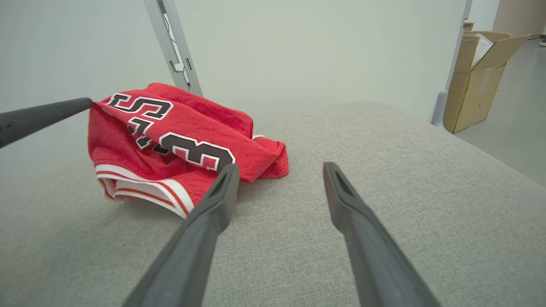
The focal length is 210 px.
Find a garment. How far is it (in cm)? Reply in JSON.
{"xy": [167, 137], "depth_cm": 22.5}
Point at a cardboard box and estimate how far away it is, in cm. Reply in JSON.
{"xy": [476, 77], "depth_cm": 86.0}
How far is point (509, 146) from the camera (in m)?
0.86
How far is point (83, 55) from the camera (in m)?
0.62
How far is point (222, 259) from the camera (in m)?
0.21
